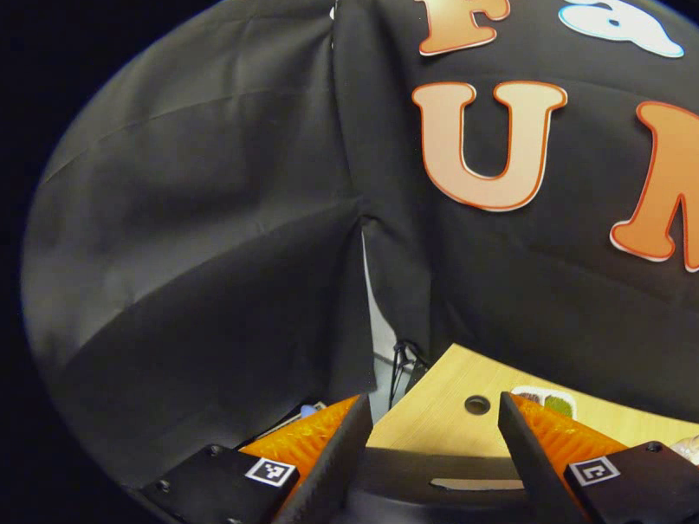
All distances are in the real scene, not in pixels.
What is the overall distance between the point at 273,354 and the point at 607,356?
2.870 ft

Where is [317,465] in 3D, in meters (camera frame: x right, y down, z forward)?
(-0.019, 0.080, 0.074)

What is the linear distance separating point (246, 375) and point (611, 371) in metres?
0.946

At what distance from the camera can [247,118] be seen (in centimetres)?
54.6

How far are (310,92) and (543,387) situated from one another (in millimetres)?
1029

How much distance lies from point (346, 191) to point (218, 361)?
63.0cm

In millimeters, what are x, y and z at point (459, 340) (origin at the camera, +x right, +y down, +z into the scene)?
(328, 277, 766)

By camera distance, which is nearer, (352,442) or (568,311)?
(352,442)

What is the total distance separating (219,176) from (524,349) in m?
0.867

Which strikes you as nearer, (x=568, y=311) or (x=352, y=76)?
(x=568, y=311)

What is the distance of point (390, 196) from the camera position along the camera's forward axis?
2.524ft

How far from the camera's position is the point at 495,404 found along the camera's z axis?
1.431 feet

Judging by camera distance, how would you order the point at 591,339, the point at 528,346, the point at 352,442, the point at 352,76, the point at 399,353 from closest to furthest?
the point at 352,442 < the point at 591,339 < the point at 528,346 < the point at 352,76 < the point at 399,353

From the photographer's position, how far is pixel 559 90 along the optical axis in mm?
278

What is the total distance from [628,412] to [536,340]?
32.9 cm

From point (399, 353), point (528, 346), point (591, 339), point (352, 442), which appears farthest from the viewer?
point (399, 353)

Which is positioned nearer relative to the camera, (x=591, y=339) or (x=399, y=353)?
(x=591, y=339)

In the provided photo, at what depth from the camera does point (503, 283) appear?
55.0cm

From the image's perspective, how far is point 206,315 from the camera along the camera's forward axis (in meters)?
0.567

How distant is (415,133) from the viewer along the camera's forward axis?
0.623 metres

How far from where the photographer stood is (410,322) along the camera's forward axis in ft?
3.324

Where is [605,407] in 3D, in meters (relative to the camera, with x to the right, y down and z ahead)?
(0.520, 0.362, 0.319)

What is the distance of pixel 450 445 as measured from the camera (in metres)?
0.373
